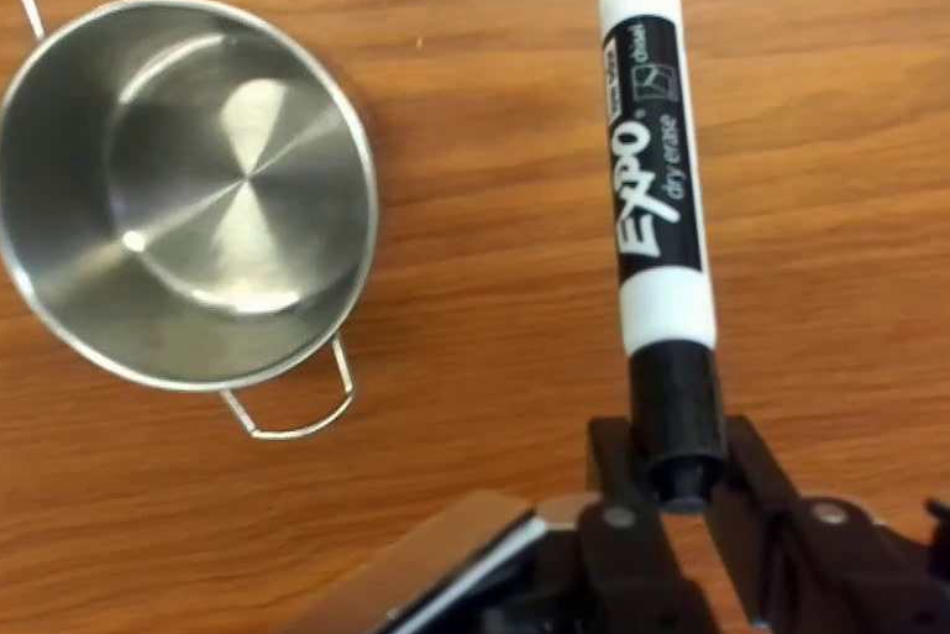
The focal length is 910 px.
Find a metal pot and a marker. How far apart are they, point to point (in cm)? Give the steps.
Metal pot: at (182, 179), depth ≈ 28.8 cm
Marker: at (659, 226), depth ≈ 16.5 cm
Offset across the image ≈ 13.8 cm
Depth offset = 28.8 - 16.5 = 12.3 cm
Straight-line distance = sqrt(offset across the image^2 + depth offset^2) = sqrt(13.8^2 + 12.3^2) = 18.5 cm
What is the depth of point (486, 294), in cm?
30.7
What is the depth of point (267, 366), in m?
0.241
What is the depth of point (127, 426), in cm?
31.2
